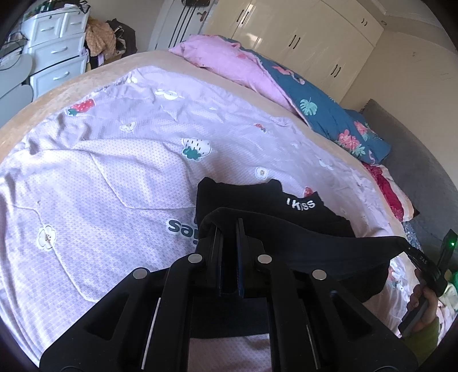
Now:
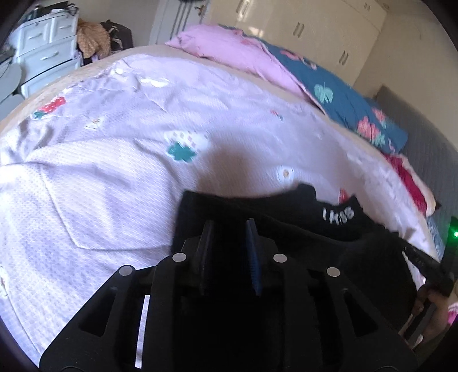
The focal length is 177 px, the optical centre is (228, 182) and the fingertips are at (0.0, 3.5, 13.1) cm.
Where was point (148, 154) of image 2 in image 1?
[172, 152]
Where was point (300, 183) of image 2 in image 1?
[271, 179]
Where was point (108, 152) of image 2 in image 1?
[144, 148]
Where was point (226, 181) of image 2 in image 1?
[220, 174]
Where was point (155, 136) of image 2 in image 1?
[174, 141]
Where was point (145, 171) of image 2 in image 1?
[170, 163]
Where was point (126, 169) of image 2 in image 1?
[157, 161]
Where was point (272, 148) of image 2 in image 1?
[254, 154]
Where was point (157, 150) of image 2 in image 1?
[176, 150]
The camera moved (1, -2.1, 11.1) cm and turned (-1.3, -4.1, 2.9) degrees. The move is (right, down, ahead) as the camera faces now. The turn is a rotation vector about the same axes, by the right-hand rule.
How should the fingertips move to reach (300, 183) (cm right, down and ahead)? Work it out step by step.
In image 1: (271, 179)
Lens distortion: too large to triangulate
Depth by eye ~ 23.4 cm
Right of the camera ~ 10.1 cm
Down from the camera ~ 0.2 cm
Offset = (right, down, depth) - fingertips = (10.1, 0.2, 23.4) - (0.0, 3.5, 13.1) = (10.1, -3.3, 10.3) cm
Would closing now pinch that exact spot? no
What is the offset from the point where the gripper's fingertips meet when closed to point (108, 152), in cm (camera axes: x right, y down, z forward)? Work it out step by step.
In image 1: (144, 148)
Lens distortion: too large to triangulate
Depth by eye ~ 15.8 cm
Right of the camera ~ -13.0 cm
Down from the camera ~ -3.3 cm
Offset = (right, down, depth) - fingertips = (-13.0, -3.3, 15.8) - (0.0, 3.5, 13.1) = (-13.0, -6.8, 2.7) cm
Would closing now pinch that exact spot? no
